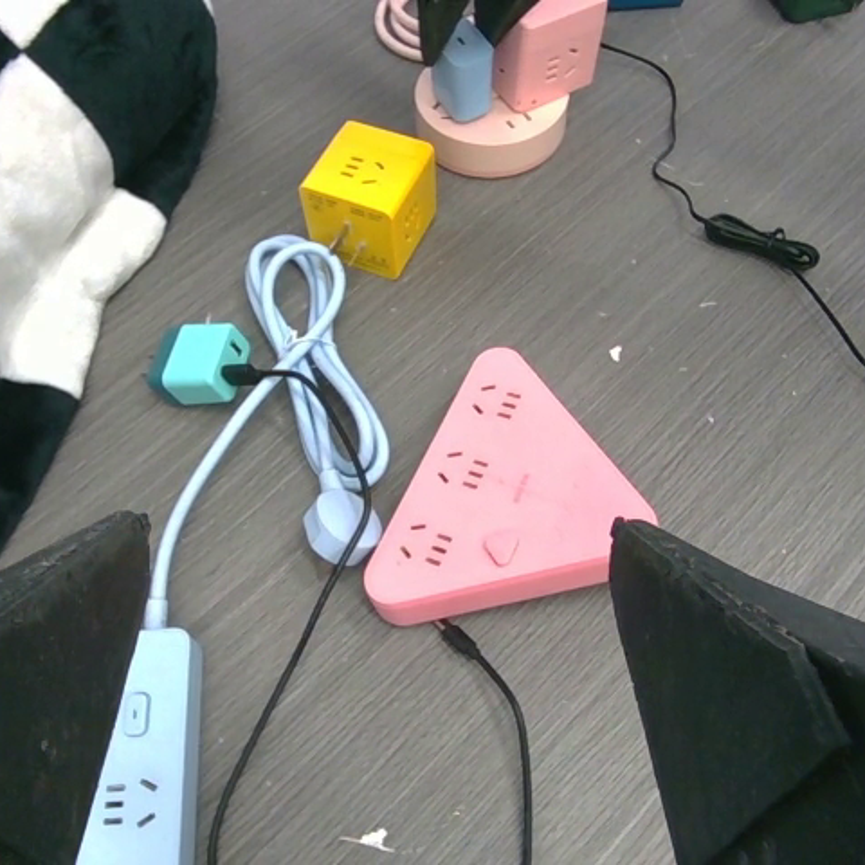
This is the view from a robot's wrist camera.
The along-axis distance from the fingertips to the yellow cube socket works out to 12 inches.
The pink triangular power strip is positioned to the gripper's right.
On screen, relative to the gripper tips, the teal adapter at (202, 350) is higher.
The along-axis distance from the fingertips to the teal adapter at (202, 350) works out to 9 inches.
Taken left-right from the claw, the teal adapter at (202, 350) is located 4 inches left.
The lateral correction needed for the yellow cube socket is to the left.
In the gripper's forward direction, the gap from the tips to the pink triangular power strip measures 4 inches.
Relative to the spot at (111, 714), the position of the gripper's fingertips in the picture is higher.
